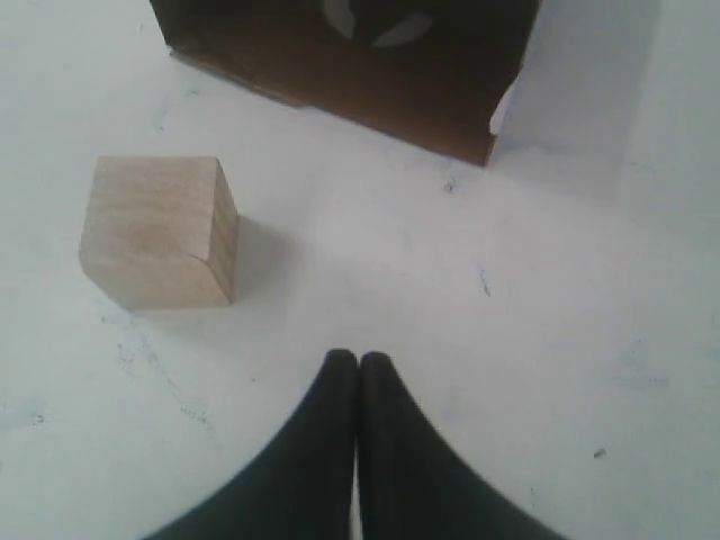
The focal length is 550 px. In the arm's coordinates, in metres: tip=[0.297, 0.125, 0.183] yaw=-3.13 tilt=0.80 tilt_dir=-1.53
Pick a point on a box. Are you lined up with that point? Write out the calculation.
Box: at (431, 90)
Where the gripper would land if lowered vertically: (358, 458)
Error right in the image ≈ 0.045 m
Error up in the image ≈ 0.225 m
Image right, in the arm's axes = (cos(yaw), sin(yaw)) = (cos(-3.13), sin(-3.13)) = (-1.000, -0.012)
Image up, in the arm's axes = (-sin(yaw), cos(yaw)) = (0.012, -1.000)
Move = error right × image right + error up × image up = 0.045 × (-1.000, -0.012) + 0.225 × (0.012, -1.000) = (-0.042, -0.226) m
Goal = tip + move = (0.297, 0.125) + (-0.042, -0.226) = (0.255, -0.101) m
Length of the move = √((-0.042)² + (-0.226)²) = 0.230 m
Lined up (within 0.02 m)? 0.230 ≥ 0.02, so no
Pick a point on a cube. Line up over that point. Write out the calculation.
Cube: at (159, 246)
Where the gripper would land if lowered vertically: (358, 458)
Error right in the image ≈ -0.091 m
Error up in the image ≈ 0.083 m
Image right, in the arm's axes = (cos(yaw), sin(yaw)) = (cos(-3.13), sin(-3.13)) = (-1.000, -0.012)
Image up, in the arm's axes = (-sin(yaw), cos(yaw)) = (0.012, -1.000)
Move = error right × image right + error up × image up = -0.091 × (-1.000, -0.012) + 0.083 × (0.012, -1.000) = (0.092, -0.082) m
Goal = tip + move = (0.297, 0.125) + (0.092, -0.082) = (0.389, 0.043) m
Length of the move = √(0.092² + (-0.082)²) = 0.123 m
Lined up already (within 0.02 m)? 0.123 ≥ 0.02, so no
